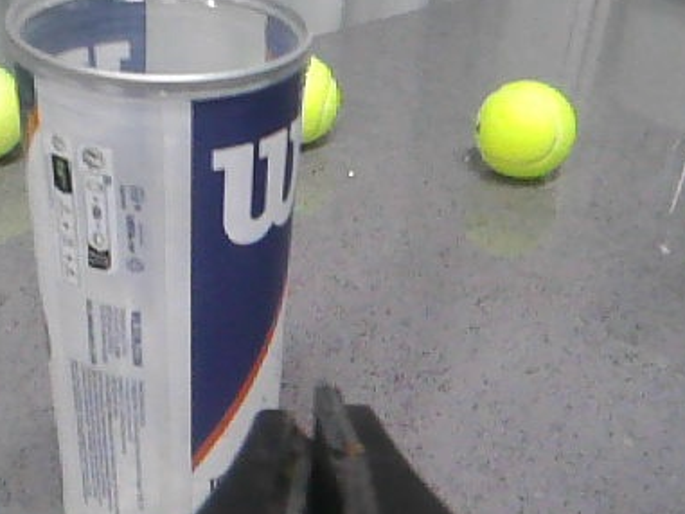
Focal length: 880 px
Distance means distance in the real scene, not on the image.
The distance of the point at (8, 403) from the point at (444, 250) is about 25.6 cm.
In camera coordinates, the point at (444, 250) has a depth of 52.2 cm.
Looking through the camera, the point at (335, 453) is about 10.4 cm away.
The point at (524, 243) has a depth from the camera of 53.2 cm.
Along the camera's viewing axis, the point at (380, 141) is 64.2 cm out.
